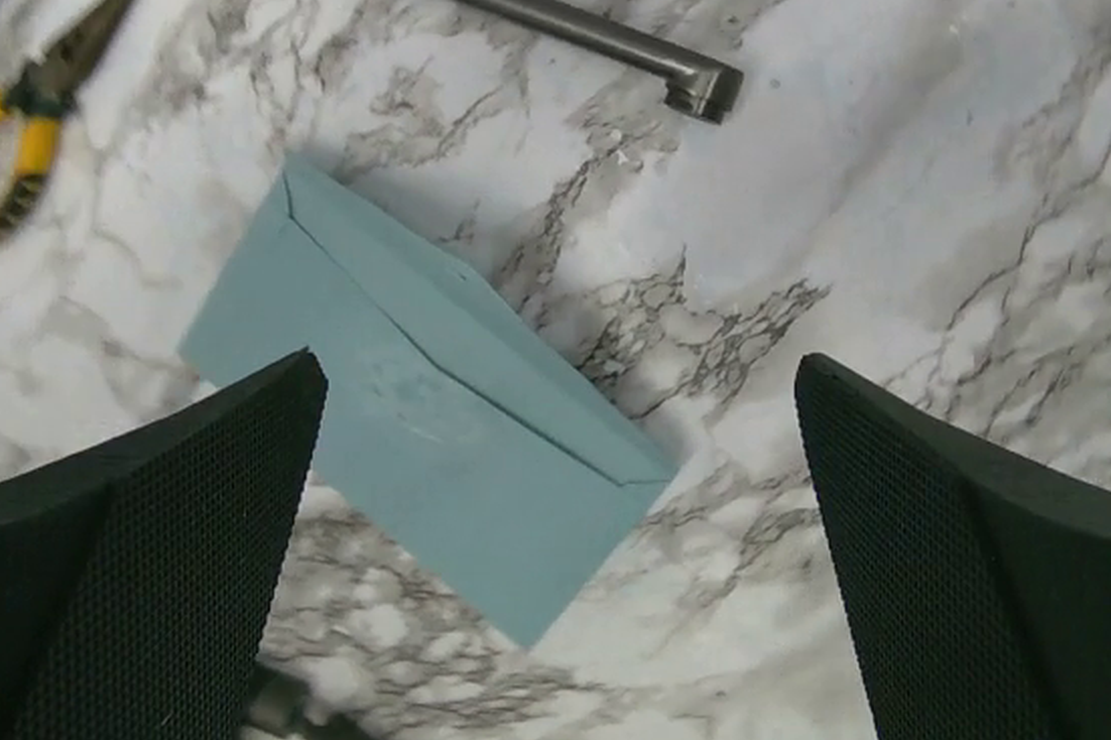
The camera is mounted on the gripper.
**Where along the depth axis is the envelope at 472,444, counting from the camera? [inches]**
about 13.8 in

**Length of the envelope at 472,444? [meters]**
about 0.218 m

